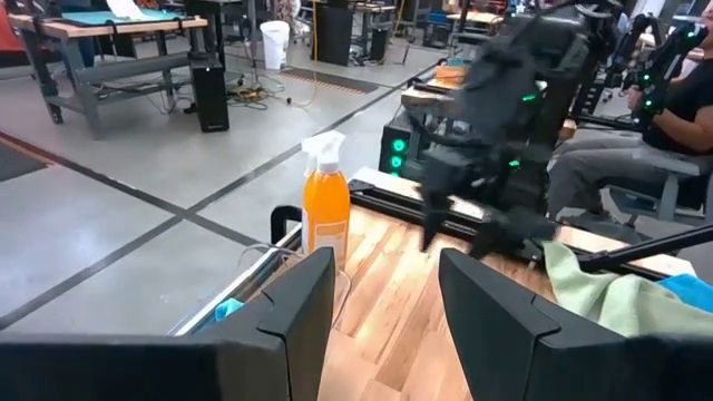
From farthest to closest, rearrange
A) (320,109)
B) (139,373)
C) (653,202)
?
(320,109) > (653,202) > (139,373)

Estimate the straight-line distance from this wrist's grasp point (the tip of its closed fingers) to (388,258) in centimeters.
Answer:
59.8

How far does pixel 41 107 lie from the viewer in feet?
11.510

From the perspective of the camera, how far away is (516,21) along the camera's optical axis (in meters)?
0.348

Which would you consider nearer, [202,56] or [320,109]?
[202,56]

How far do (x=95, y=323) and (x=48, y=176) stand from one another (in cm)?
158.7

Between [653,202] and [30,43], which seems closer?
[653,202]

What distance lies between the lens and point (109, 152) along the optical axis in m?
2.889

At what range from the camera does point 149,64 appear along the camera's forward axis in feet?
10.967

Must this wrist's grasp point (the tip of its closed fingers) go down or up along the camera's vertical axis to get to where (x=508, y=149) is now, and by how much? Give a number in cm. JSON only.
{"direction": "up", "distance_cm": 7.0}

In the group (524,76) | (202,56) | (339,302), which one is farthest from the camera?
(202,56)

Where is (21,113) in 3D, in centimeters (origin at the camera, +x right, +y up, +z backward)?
(-313.6, 84.3, -332.1)

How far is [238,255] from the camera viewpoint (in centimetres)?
195.3

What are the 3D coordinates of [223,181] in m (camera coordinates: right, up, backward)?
(-0.997, 0.167, -2.649)

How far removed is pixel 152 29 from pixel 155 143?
3.338 ft

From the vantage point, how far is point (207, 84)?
3258 millimetres

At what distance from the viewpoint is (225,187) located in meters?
2.570

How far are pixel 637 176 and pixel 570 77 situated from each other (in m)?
1.776

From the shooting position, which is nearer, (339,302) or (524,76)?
(524,76)

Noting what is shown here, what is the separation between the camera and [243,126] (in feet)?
11.819

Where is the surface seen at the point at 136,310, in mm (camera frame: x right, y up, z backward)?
(-988, -473, -1588)

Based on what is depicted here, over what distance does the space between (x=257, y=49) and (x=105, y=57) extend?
2569mm

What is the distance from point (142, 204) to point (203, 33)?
84.84 inches

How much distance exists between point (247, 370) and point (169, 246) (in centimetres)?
219.8

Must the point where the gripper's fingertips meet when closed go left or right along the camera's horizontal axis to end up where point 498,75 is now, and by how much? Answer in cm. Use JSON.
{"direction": "right", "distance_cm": 10.6}

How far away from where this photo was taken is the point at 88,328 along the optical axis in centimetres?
149.1

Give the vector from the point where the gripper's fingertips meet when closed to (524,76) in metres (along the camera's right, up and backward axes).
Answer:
(0.124, 0.123, -0.182)
